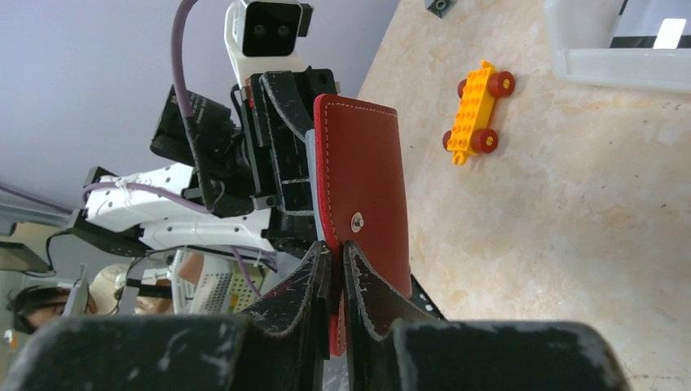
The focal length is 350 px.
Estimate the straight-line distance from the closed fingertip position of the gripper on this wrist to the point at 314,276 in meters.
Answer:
0.049

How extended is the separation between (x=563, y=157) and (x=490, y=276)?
0.131 meters

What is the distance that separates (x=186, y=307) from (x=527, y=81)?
0.995 m

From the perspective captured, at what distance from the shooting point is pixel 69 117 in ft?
2.096

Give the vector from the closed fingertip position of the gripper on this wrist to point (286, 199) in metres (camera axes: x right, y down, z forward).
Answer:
(-0.038, -0.020, 0.100)

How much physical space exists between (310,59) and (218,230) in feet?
1.371

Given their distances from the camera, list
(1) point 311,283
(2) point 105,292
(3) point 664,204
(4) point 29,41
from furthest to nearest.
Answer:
(2) point 105,292 > (4) point 29,41 > (3) point 664,204 > (1) point 311,283

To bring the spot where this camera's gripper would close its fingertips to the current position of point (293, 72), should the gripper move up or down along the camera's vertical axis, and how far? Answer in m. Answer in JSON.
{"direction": "up", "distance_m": 0.119}

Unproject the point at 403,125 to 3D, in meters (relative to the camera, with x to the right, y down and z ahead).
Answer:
(0.091, -0.113, 0.555)

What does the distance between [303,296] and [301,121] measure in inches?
6.61

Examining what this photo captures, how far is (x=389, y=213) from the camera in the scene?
177mm

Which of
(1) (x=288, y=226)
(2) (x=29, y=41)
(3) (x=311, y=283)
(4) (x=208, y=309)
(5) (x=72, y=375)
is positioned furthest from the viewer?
(4) (x=208, y=309)

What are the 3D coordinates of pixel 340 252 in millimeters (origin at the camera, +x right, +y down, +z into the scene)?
(-2, 20, 130)

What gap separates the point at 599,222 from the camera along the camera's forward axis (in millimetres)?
275

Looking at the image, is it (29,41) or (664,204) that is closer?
(664,204)

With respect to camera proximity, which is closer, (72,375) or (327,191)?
(72,375)

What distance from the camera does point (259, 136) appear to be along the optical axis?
9.86 inches

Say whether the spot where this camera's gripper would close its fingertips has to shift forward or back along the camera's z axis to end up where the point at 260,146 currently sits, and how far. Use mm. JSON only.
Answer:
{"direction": "forward", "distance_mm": 103}

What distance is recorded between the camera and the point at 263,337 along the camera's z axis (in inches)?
1.33

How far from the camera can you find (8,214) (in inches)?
26.49

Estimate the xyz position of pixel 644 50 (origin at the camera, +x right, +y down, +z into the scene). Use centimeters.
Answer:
(20.3, -10.0, 23.6)

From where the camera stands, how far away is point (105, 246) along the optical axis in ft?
1.576

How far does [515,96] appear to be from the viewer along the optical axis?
379mm

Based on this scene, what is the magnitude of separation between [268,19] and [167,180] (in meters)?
0.249

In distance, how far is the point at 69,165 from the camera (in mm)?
676

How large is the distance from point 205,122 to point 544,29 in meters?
0.354

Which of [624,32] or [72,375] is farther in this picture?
[624,32]
